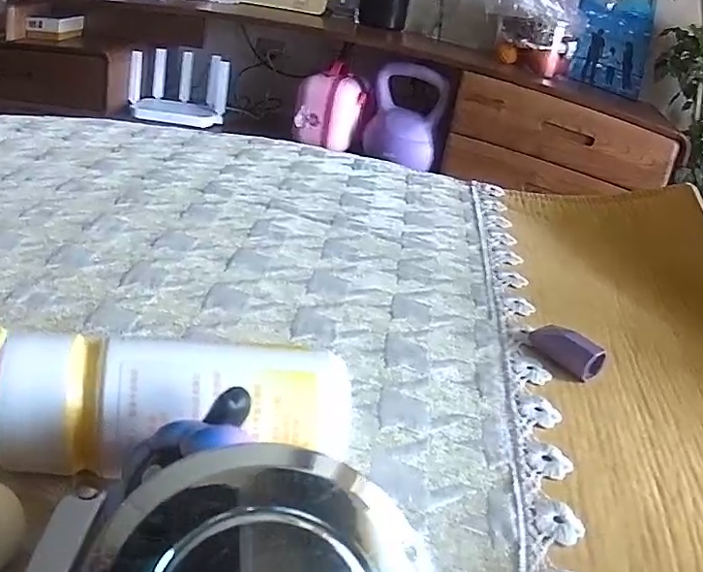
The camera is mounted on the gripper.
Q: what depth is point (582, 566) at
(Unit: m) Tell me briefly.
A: I'd estimate 0.225 meters.
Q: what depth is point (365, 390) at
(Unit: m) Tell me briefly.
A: I'd estimate 0.292 meters.
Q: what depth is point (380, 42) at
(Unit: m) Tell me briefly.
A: I'd estimate 1.601 meters.
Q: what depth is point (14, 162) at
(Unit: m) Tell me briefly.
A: I'd estimate 0.461 meters.
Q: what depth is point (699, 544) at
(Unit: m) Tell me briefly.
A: I'd estimate 0.249 meters.
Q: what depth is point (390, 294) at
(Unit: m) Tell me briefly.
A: I'd estimate 0.376 meters.
